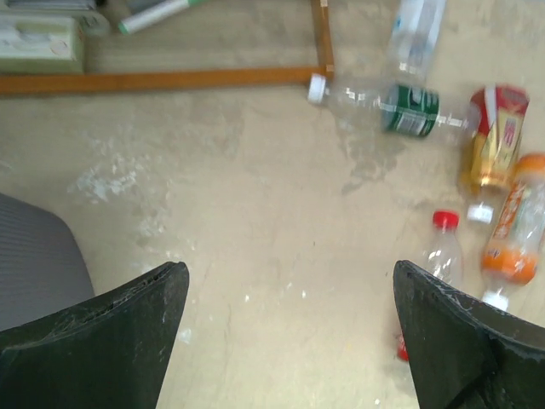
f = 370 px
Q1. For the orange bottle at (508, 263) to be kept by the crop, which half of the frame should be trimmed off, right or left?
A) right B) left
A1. B) left

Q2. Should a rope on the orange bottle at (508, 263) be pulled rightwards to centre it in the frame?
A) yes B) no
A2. B) no

